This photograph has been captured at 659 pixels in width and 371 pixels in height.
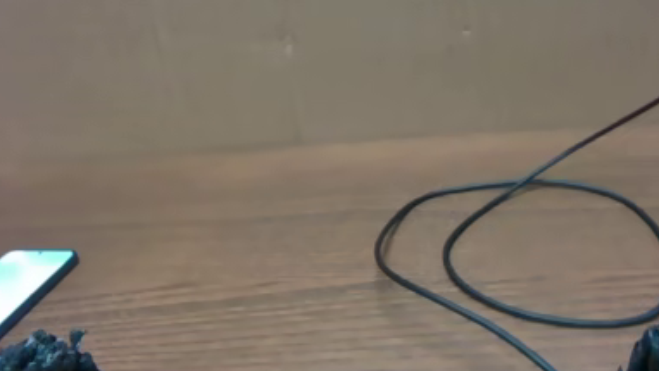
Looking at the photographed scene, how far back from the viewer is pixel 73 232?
21.98 inches

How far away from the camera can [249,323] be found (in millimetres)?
397

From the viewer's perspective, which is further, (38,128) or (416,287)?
(38,128)

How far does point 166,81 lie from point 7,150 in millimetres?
253

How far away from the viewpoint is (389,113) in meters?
0.63

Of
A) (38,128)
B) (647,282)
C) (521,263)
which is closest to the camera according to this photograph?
(647,282)

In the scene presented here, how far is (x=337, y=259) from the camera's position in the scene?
1.466ft

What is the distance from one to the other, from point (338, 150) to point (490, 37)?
0.20m

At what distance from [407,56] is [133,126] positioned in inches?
13.55

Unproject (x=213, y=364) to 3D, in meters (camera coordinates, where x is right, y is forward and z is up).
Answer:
(-0.074, 0.366, -0.114)

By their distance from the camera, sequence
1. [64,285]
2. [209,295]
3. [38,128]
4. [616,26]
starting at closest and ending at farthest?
[209,295], [64,285], [616,26], [38,128]

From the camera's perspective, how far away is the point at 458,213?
478 mm

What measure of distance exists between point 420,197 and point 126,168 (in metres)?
0.38

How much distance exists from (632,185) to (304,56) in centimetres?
35.3

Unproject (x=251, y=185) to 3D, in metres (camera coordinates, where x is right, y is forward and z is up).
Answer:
(-0.081, 0.591, 0.001)

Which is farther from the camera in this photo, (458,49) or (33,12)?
(33,12)

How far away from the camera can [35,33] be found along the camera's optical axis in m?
0.66

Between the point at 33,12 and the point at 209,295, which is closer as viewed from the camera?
the point at 209,295

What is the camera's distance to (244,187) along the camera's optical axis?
58.9 centimetres

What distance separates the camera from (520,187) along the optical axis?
499mm

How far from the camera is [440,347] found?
34.6cm

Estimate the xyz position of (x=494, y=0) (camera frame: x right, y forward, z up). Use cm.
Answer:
(16.8, 55.2, 18.8)

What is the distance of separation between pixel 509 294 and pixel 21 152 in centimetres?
64.3
